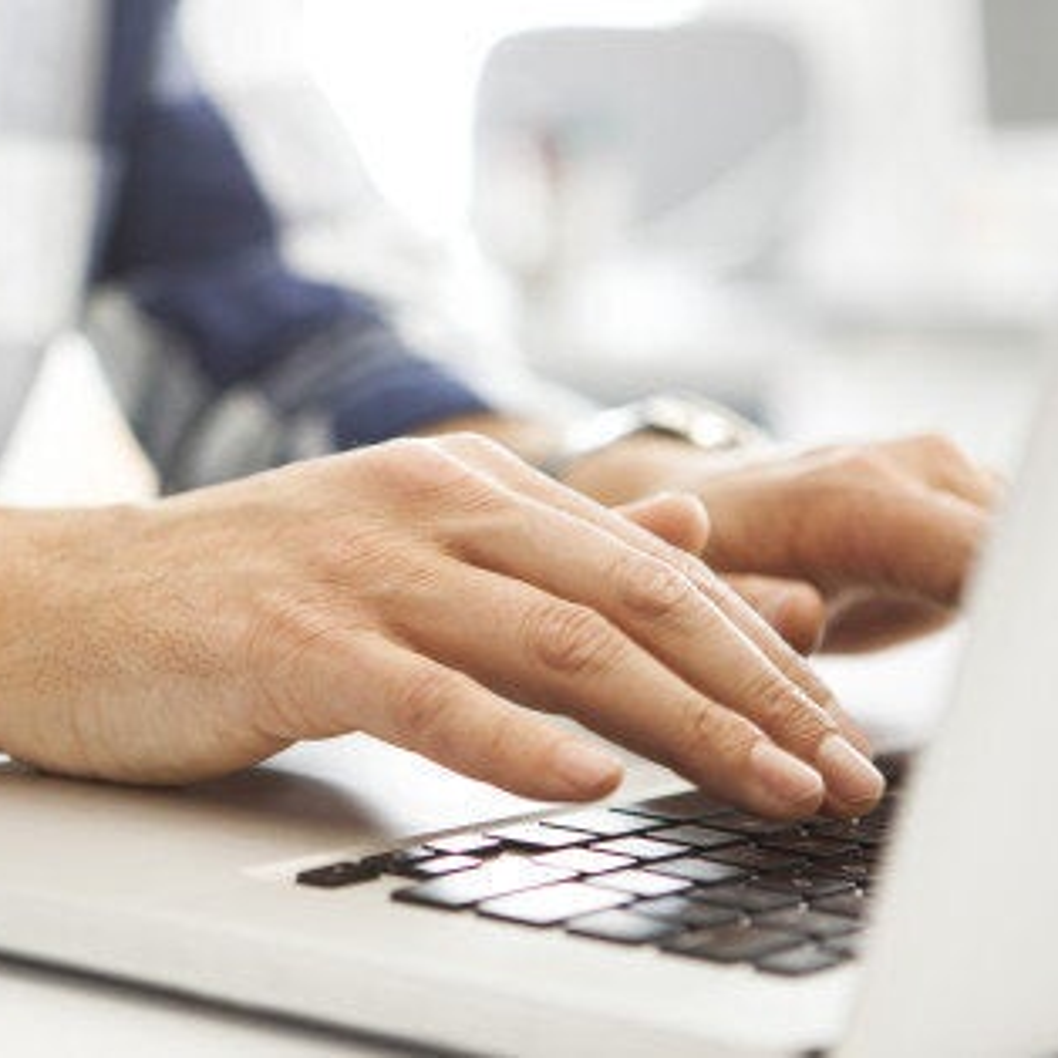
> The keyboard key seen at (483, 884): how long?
Best guess, 1.3 inches.
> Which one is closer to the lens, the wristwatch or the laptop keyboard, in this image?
That's the laptop keyboard.
